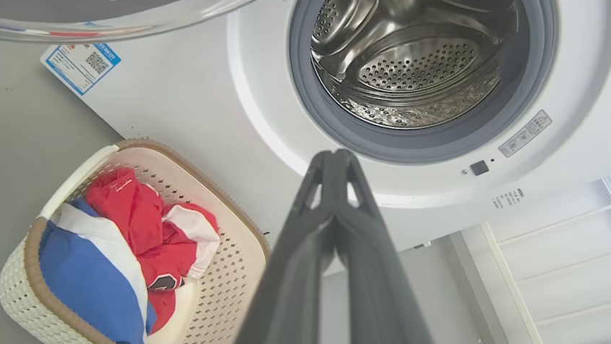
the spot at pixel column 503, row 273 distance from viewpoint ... 177.3 centimetres
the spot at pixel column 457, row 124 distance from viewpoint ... 49.6 centimetres
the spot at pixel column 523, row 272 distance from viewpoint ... 172.3 centimetres
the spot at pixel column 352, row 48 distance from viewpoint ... 48.1 centimetres
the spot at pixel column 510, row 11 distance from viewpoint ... 37.7 centimetres
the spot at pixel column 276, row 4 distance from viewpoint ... 43.5 centimetres
